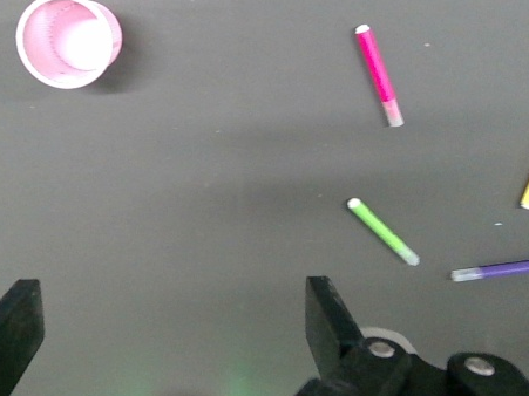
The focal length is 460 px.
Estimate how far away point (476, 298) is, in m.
0.641
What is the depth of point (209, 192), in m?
0.582
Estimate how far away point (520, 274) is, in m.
0.634
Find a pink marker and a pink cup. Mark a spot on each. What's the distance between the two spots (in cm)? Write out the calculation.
Pink marker: pixel (368, 43), depth ≈ 52.9 cm
Pink cup: pixel (68, 36), depth ≈ 52.1 cm
Difference in the image plane ≈ 34.8 cm
Depth difference = 52.9 - 52.1 = 0.8 cm
Distance = √(difference in the image plane² + depth difference²) = √(34.8² + 0.8²) = 34.8 cm
